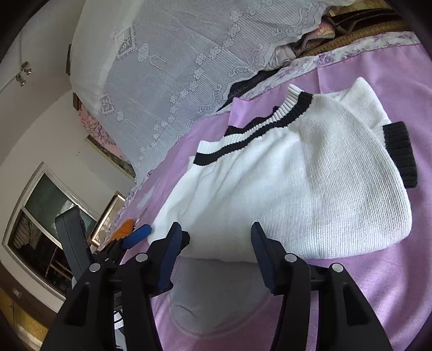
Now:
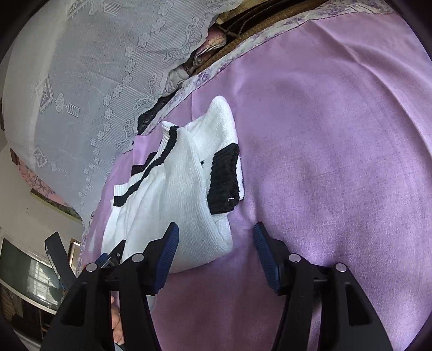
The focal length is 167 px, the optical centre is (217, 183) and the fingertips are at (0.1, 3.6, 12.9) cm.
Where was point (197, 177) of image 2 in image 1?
[375, 143]
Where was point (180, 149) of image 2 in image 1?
[332, 112]
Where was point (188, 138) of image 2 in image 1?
[341, 105]
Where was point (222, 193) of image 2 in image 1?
[412, 166]
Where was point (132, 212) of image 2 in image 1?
[237, 171]
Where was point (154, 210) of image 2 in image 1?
[293, 172]
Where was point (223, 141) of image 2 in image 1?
[380, 119]
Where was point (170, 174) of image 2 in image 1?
[325, 134]
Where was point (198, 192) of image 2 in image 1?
[384, 160]
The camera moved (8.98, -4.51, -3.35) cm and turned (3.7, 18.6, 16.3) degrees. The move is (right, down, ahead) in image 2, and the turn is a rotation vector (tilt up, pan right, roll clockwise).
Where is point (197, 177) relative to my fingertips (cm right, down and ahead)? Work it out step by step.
Same point in image 1: (375, 143)
Lens distortion: too large to triangulate
Estimated depth ≈ 14.7 cm
Right of the camera = (x − centre x) × depth / focal length = (197 − 217) × 14.7 / 167 = -1.8 cm
Down from the camera = (y − centre y) × depth / focal length = (177 − 183) × 14.7 / 167 = -0.5 cm
Offset = (right, down, depth) − fingertips = (-1.8, -0.5, 14.7) − (0.1, 3.6, 12.9) = (-1.9, -4.1, 1.8) cm
Between the fingers? no
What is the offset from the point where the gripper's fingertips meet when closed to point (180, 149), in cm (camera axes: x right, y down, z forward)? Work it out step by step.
Same point in image 1: (332, 112)
Lens distortion: too large to triangulate
Estimated depth ≈ 19.4 cm
Right of the camera ≈ -4.4 cm
Down from the camera ≈ -4.1 cm
Offset = (right, down, depth) − fingertips = (-4.4, -4.1, 19.4) − (0.1, 3.6, 12.9) = (-4.5, -7.7, 6.5) cm
Between the fingers? no
